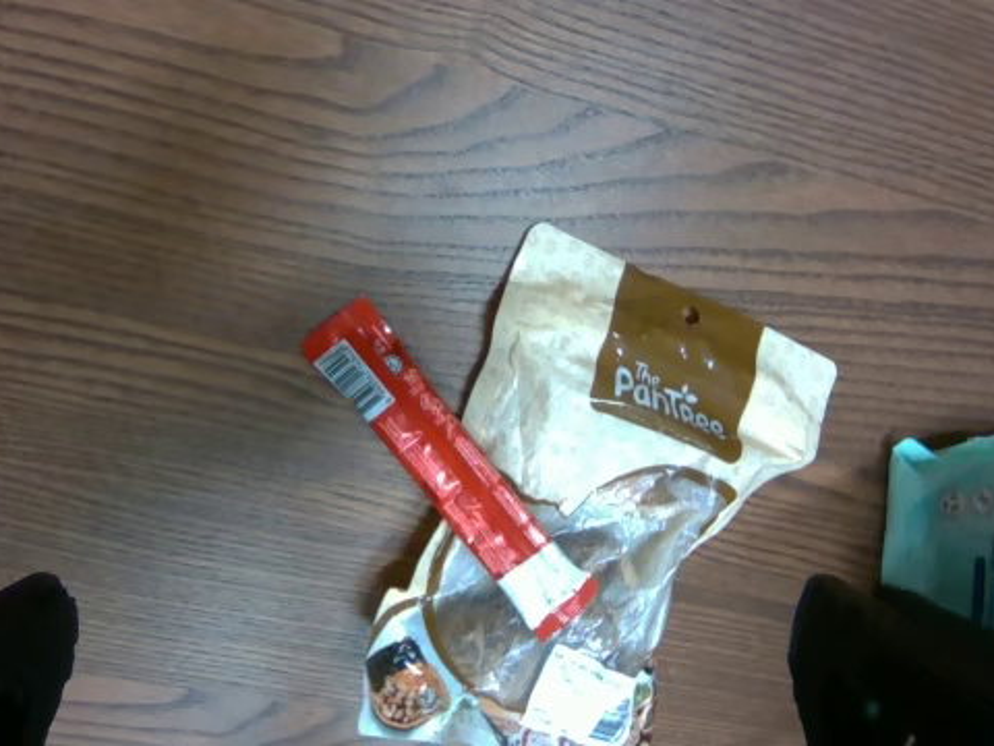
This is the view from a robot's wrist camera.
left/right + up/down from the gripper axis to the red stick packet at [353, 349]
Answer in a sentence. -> It's 27 mm to the left and 35 mm down.
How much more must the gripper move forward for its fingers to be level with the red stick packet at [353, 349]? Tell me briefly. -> About 171 mm along the axis.
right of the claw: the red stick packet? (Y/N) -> N
